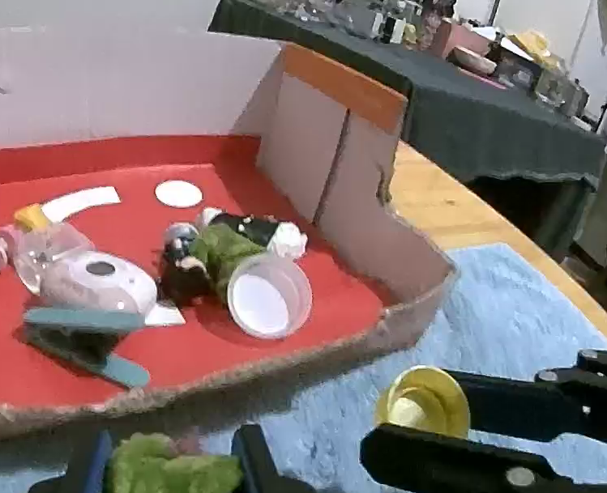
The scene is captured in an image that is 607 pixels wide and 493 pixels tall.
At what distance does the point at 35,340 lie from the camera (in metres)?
0.184

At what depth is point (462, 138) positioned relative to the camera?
3.107 ft

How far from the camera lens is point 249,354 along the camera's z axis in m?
0.222

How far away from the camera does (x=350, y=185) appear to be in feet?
1.027

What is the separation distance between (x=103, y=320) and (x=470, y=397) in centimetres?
13.5

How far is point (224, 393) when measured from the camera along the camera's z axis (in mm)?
204

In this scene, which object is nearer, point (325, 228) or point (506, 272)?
point (325, 228)

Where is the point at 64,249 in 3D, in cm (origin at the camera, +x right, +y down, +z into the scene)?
(-12.0, 0.0, 23.0)

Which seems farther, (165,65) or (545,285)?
(545,285)

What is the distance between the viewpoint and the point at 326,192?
332 mm

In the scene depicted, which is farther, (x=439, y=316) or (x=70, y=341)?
(x=439, y=316)

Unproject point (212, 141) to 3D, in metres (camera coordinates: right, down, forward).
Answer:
(-0.064, -0.078, 0.358)

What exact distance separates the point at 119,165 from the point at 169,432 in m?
0.210

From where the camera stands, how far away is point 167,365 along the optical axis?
20.1 cm

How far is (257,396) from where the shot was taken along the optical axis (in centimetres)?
21.0

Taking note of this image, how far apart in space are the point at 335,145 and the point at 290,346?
145 millimetres

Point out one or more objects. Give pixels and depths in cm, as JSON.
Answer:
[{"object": "box", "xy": [413, 311], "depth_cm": 21.8}]

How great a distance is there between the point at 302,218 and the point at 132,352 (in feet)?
0.564
